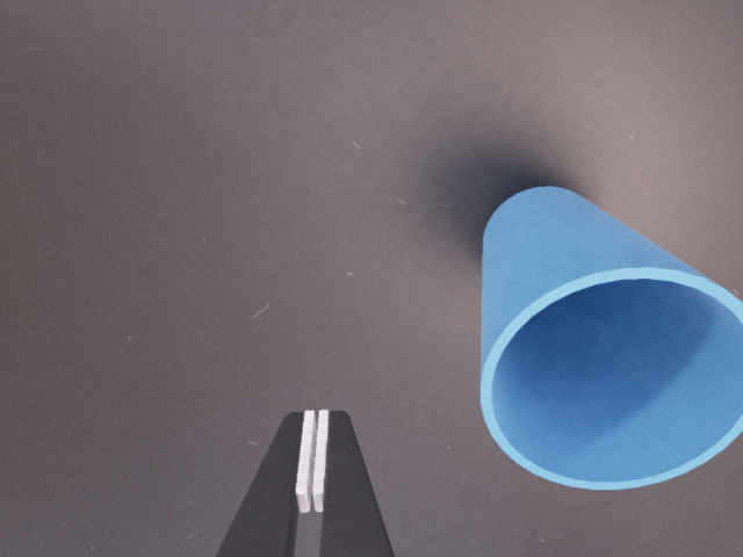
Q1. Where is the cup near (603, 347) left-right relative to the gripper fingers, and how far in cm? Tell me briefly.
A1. Roughly 9.9 cm to the right.

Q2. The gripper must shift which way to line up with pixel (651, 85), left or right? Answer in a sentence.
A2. Pretty sure it's right.

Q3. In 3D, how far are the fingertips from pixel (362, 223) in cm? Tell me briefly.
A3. Around 16.2 cm, I'd say.

